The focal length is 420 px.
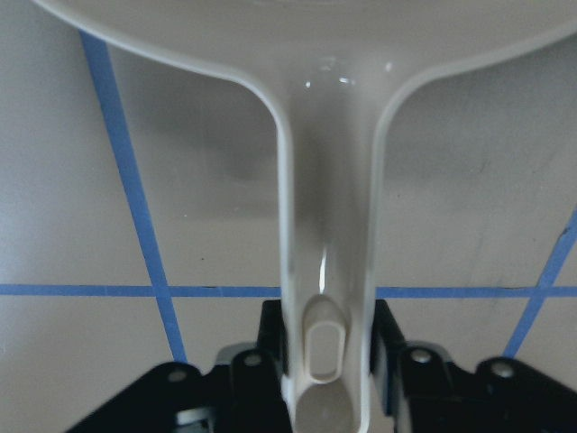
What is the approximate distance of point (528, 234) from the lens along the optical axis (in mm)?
234

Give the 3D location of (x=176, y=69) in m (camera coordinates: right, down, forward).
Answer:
(-0.051, -0.062, 0.178)

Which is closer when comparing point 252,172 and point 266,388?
point 266,388

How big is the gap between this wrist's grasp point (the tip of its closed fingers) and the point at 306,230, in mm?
35

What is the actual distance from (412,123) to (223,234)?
0.378ft

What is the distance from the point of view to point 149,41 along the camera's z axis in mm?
157

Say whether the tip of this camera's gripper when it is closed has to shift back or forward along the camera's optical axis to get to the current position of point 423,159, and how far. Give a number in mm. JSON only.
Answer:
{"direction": "forward", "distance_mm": 46}

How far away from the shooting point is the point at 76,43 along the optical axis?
0.172 metres

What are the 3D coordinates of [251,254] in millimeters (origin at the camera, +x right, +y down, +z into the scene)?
(-25, 23, 243)

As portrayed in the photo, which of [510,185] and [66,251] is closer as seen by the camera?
[510,185]

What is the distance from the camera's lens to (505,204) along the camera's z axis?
0.222 m

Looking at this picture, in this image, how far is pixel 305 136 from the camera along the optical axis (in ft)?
0.537

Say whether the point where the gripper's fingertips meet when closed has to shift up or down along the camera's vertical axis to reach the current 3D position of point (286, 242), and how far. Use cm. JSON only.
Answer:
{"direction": "up", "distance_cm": 2.9}

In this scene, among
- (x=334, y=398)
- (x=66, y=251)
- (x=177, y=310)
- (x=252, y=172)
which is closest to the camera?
(x=334, y=398)

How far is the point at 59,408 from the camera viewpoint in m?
0.346

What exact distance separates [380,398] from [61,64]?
0.180 metres

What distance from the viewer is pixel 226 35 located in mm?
161

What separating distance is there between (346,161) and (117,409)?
11.3 centimetres

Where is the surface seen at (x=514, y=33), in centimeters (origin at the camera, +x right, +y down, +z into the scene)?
(8.2, -6.9, 15.8)

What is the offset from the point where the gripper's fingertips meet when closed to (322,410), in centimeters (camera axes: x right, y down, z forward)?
(-0.1, 3.8, 0.6)

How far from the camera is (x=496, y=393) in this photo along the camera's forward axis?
9.9cm

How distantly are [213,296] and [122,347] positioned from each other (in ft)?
0.290

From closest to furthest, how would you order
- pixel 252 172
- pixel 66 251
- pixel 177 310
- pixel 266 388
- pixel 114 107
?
1. pixel 266 388
2. pixel 114 107
3. pixel 252 172
4. pixel 66 251
5. pixel 177 310

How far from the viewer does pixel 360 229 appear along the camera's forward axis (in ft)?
0.549

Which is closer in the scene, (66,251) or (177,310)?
(66,251)

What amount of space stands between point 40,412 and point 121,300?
173 millimetres

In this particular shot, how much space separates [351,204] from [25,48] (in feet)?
0.486
